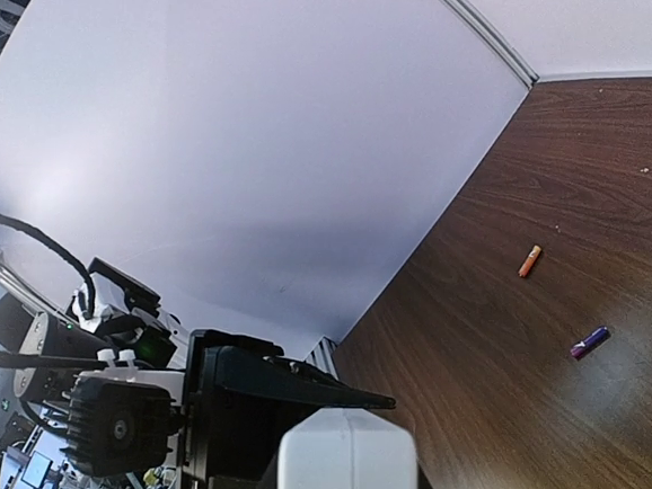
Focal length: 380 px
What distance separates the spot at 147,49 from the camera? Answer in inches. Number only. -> 23.0
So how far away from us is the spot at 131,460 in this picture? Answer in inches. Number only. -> 4.5
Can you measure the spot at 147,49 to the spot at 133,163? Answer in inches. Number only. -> 8.5
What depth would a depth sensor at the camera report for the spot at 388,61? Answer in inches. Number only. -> 26.1
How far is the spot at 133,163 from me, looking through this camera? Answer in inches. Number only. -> 25.3
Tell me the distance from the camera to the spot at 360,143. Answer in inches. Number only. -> 27.6
